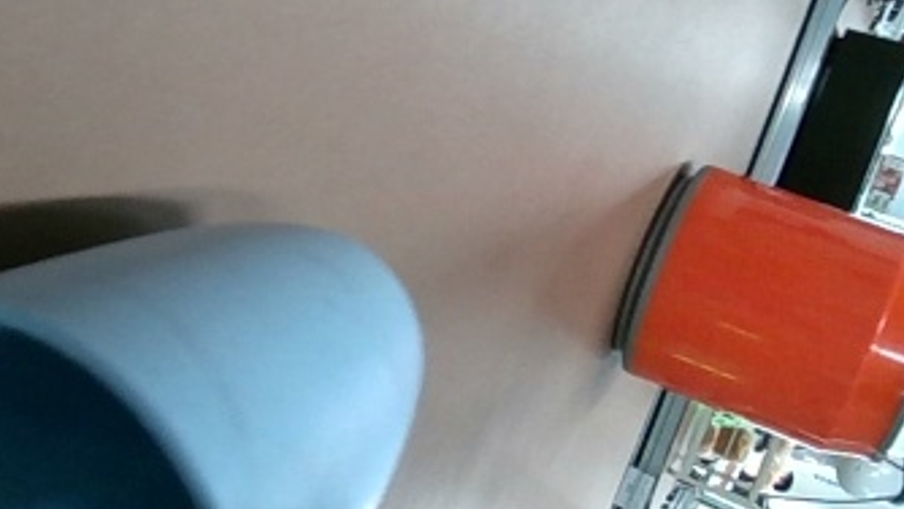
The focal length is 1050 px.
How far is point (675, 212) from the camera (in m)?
0.79
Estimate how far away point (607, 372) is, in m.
0.87
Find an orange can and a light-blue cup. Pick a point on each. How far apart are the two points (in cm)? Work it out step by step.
Orange can: at (772, 307), depth ≈ 74.4 cm
Light-blue cup: at (9, 434), depth ≈ 17.9 cm
Offset in the image plane ≈ 36.6 cm
Depth offset = 74.4 - 17.9 = 56.5 cm
Distance = √(offset in the image plane² + depth offset²) = √(36.6² + 56.5²) = 67.3 cm
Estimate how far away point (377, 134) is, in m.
0.30
